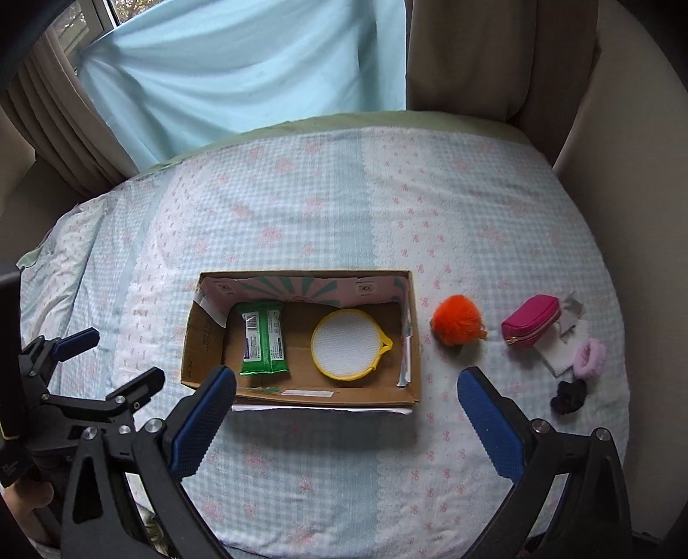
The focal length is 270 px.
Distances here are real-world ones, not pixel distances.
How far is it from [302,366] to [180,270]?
13.92 inches

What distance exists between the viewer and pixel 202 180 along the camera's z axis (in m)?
0.611

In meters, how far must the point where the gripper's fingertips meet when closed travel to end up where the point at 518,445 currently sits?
0.089

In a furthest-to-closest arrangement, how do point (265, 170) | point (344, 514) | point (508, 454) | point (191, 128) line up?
1. point (191, 128)
2. point (265, 170)
3. point (344, 514)
4. point (508, 454)

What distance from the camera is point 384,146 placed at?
1.831 feet

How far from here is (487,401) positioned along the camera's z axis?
8.2 cm

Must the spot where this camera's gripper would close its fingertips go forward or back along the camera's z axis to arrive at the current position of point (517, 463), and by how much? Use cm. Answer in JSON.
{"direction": "back", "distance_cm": 7.4}

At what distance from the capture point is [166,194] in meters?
0.620

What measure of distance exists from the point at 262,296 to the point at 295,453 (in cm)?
25.2

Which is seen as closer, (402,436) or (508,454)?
(508,454)

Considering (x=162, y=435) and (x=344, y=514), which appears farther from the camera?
(x=344, y=514)

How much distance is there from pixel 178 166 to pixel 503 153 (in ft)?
3.154

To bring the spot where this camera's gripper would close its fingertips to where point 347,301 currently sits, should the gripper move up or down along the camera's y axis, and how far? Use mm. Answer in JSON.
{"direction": "up", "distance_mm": 25}

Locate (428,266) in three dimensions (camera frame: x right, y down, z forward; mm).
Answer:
(142, -46, 433)

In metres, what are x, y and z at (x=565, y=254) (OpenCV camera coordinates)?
(0.454, -0.081, 0.396)

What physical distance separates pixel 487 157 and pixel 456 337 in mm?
475

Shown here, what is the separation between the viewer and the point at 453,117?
601 mm

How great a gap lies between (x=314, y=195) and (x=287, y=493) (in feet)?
1.813

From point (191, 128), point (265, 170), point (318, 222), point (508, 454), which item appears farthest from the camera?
point (191, 128)

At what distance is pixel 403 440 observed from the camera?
1.082 feet

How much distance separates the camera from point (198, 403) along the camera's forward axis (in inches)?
3.18

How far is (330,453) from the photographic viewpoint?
0.335 m

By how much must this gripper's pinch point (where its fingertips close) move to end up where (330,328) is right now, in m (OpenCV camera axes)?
(-0.022, 0.016, 0.268)

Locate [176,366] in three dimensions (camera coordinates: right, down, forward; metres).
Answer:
(-0.318, 0.137, 0.415)

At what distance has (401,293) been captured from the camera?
37.2 cm

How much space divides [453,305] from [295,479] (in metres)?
0.346

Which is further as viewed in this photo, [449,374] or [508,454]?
[449,374]
